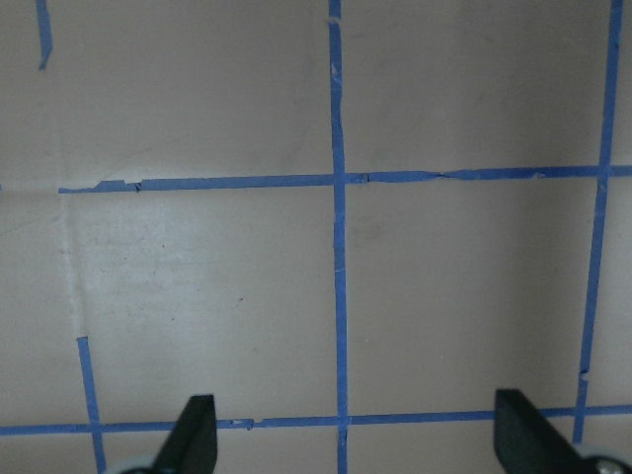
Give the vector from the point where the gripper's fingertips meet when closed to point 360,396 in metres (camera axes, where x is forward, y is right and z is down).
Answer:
(0.293, 0.031, 0.100)

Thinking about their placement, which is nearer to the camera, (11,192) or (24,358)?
(11,192)

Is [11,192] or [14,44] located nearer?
[14,44]

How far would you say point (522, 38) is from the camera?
0.388 metres

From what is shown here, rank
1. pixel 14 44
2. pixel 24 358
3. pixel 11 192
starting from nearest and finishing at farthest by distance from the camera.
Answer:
pixel 14 44 < pixel 11 192 < pixel 24 358

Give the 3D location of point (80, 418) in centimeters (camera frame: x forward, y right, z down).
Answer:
(45.5, -23.6, 18.0)

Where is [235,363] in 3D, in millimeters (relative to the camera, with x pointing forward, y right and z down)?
(445, -80, 123)

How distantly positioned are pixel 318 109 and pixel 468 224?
17.1 cm

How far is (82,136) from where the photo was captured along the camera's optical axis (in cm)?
40.1

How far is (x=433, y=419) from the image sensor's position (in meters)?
0.459

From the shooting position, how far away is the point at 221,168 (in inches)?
16.05

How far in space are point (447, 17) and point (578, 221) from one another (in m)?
0.217

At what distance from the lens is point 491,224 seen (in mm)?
420

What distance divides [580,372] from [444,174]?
9.52 inches

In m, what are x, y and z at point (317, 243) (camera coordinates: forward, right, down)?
(0.422, -0.001, 0.006)

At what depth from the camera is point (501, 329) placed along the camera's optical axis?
0.441 meters

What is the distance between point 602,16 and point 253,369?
1.453 ft

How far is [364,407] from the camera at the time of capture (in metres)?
0.456

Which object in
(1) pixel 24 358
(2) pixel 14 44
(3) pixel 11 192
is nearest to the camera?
(2) pixel 14 44

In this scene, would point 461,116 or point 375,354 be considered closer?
point 461,116

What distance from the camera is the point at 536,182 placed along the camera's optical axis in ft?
1.355

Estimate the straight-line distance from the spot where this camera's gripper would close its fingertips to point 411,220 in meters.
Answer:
0.278

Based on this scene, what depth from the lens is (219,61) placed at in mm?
390

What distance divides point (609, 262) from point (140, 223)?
1.428 ft

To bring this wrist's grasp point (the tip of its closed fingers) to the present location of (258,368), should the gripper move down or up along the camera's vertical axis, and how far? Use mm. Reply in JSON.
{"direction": "down", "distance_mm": 70}

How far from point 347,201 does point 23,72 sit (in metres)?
0.299

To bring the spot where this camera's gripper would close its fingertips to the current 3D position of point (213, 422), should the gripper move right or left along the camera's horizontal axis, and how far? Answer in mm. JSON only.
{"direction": "left", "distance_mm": 44}
